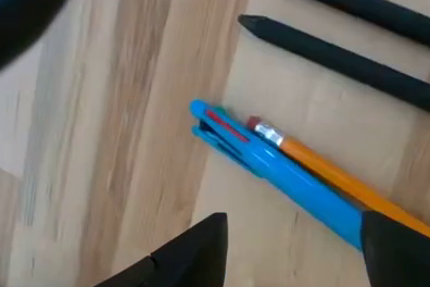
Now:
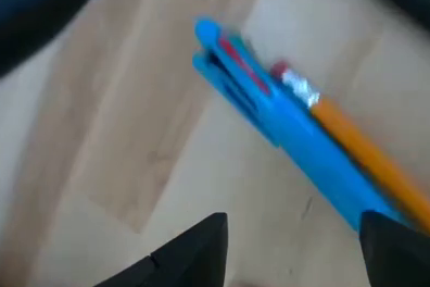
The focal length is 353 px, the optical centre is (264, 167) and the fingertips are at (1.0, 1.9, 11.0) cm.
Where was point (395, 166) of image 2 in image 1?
[349, 177]
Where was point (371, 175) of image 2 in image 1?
[334, 187]
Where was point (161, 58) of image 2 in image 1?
[169, 133]
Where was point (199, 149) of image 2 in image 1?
[208, 193]
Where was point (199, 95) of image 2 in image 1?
[200, 155]
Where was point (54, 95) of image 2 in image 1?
[100, 176]
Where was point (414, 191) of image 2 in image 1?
[368, 193]
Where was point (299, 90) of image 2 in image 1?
[269, 136]
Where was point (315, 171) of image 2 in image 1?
[293, 191]
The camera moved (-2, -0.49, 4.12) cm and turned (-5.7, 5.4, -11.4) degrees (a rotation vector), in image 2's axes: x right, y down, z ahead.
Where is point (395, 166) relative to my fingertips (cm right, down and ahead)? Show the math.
Match in image 1: (349, 177)
Lens distortion: small
With the camera's turn undone = (349, 177) rotated by (5.7, -5.4, 11.4) degrees = (315, 155)
Parallax in x = 315 - 395 = -80 px
Pixels from centre = 315 - 264 = 51 px
Depth = (focal length × move right - pixels from centre × move ahead) / parallax = (353 × (-2) - 51 × 4.12) / (-80) = (-706 - 210.12) / (-80) = -916.12 / (-80) = 11.5 cm
Right of the camera = (x - centre x) × depth / focal length = (395 - 264) × 11.5 / 353 = 4.3 cm
Down from the camera = (y - centre y) × depth / focal length = (166 - 167) × 11.5 / 353 = 0.0 cm
From the fingertips = (right, down, depth) - fingertips = (4.3, 0.0, 11.5) - (1.0, 1.9, 11.0) = (3.3, -1.9, 0.5) cm
Between the fingers? maybe
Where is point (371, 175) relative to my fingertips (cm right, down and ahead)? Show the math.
Match in image 1: (334, 187)
Lens distortion: small
With the camera's turn undone = (334, 187) rotated by (5.7, -5.4, 11.4) degrees = (298, 162)
Parallax in x = 298 - 371 = -73 px
Pixels from centre = 298 - 264 = 34 px
Depth = (focal length × move right - pixels from centre × move ahead) / parallax = (353 × (-2) - 34 × 4.12) / (-73) = (-706 - 140.08) / (-73) = -846.08 / (-73) = 11.6 cm
Right of the camera = (x - centre x) × depth / focal length = (371 - 264) × 11.6 / 353 = 3.5 cm
Down from the camera = (y - centre y) × depth / focal length = (175 - 167) × 11.6 / 353 = 0.3 cm
From the fingertips = (right, down, depth) - fingertips = (3.5, 0.3, 11.6) - (1.0, 1.9, 11.0) = (2.5, -1.6, 0.6) cm
Between the fingers? maybe
